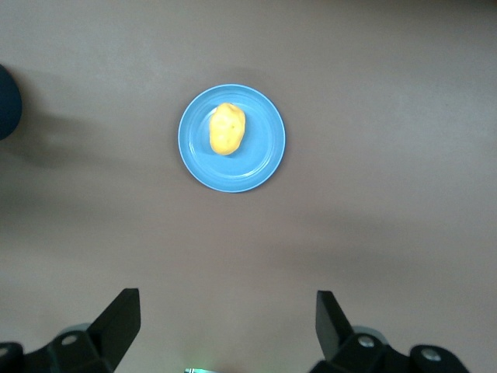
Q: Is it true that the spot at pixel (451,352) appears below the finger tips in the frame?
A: yes
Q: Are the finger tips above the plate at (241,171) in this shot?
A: no
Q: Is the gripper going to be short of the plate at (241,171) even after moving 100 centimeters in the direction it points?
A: no
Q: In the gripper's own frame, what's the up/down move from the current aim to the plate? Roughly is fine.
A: 4 centimeters up
